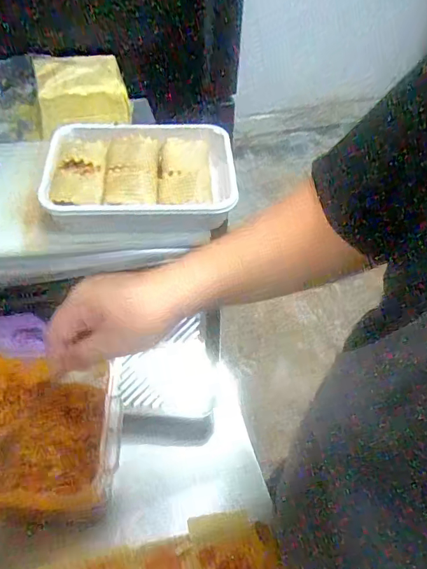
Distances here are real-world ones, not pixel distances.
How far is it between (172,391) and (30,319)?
0.252 metres

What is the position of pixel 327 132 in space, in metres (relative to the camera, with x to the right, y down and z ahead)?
(0.530, -0.696, 2.221)

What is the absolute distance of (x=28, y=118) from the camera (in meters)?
0.870

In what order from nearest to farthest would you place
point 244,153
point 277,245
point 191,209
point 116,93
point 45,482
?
point 277,245, point 45,482, point 191,209, point 116,93, point 244,153

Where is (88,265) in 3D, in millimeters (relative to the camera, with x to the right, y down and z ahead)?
(-195, -28, 703)

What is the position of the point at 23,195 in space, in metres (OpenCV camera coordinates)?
(-0.314, -0.143, 0.760)

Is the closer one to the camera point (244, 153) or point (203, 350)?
point (203, 350)

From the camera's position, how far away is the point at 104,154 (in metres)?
0.727

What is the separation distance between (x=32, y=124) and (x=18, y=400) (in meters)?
0.572

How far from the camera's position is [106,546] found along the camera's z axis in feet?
1.743

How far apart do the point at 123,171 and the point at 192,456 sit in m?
0.440

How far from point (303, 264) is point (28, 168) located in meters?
0.551

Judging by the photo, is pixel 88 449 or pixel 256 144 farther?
pixel 256 144

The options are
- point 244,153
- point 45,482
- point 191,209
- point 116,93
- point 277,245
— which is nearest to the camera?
point 277,245

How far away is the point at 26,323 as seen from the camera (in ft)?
2.300

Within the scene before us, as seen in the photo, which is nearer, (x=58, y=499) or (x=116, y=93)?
(x=58, y=499)

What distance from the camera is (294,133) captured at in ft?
7.117

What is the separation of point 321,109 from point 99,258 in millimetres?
1837

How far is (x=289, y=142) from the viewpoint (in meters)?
2.154

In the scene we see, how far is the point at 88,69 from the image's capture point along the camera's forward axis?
2.802 feet

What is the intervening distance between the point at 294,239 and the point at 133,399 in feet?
1.267

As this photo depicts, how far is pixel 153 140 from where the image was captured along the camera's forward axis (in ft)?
2.457

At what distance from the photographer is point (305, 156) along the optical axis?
7.032 feet
